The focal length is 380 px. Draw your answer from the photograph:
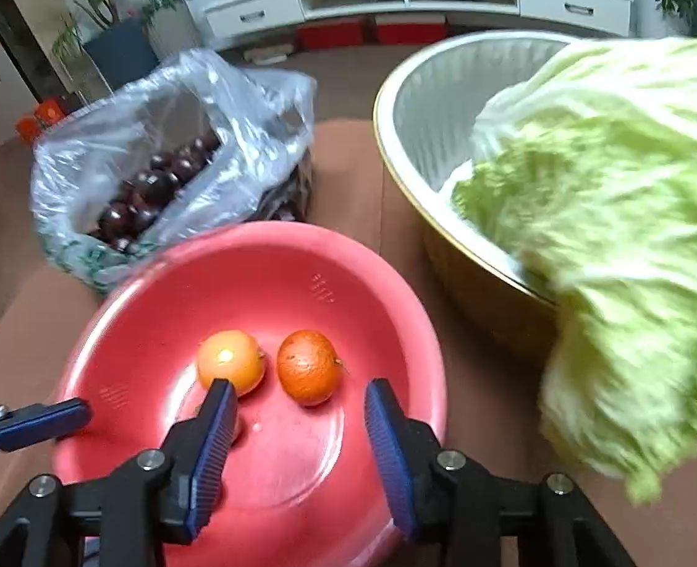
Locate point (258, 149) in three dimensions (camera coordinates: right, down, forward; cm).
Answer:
(-4.8, -7.4, 19.6)

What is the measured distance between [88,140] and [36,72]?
309.7 centimetres

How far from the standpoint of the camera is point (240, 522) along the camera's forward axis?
159 millimetres

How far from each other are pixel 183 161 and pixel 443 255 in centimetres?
20.9

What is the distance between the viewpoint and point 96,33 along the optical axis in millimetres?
1620

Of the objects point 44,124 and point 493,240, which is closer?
point 493,240

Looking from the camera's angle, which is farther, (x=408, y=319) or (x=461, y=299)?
(x=461, y=299)

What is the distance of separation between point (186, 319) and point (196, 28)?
2.193 meters

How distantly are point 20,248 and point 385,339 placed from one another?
77.03 inches

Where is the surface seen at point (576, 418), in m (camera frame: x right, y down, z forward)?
(0.058, 0.032, 0.078)

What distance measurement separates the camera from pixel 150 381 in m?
0.202

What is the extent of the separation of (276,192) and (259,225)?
0.031m

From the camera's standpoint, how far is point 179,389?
0.688 ft

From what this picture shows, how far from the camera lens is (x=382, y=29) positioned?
1527mm

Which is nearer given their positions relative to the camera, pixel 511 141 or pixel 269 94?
pixel 511 141

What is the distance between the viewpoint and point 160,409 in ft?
0.657

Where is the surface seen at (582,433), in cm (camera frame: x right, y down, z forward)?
(5.9, 3.6, 7.5)

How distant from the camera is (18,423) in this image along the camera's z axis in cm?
11.5

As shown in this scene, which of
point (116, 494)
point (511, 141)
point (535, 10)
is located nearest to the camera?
point (116, 494)

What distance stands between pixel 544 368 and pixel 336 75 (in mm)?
1584

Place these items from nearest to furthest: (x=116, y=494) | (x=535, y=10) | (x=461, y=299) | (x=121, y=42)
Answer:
(x=116, y=494)
(x=461, y=299)
(x=535, y=10)
(x=121, y=42)

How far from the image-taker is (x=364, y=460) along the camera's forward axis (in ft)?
0.546

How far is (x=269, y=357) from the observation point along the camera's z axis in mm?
216
